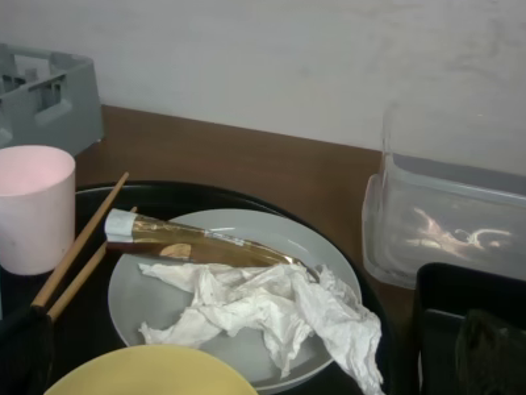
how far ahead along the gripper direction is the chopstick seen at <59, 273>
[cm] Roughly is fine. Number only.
19
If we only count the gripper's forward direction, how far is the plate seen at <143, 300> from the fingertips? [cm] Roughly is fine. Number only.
18
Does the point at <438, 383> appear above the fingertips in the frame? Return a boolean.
false
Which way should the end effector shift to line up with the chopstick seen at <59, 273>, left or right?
left
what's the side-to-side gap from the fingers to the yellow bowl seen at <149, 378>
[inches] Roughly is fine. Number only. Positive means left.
+2
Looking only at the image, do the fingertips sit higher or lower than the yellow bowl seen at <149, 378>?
higher
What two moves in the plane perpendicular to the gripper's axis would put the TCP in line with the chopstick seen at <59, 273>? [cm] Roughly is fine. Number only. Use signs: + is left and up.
[+15, -13]
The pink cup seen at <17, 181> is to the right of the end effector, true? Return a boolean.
false
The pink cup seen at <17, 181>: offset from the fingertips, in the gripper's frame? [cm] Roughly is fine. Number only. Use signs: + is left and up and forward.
[+19, -7, +23]
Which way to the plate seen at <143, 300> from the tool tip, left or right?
left
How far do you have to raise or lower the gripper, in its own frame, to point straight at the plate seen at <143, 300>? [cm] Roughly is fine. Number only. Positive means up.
-15
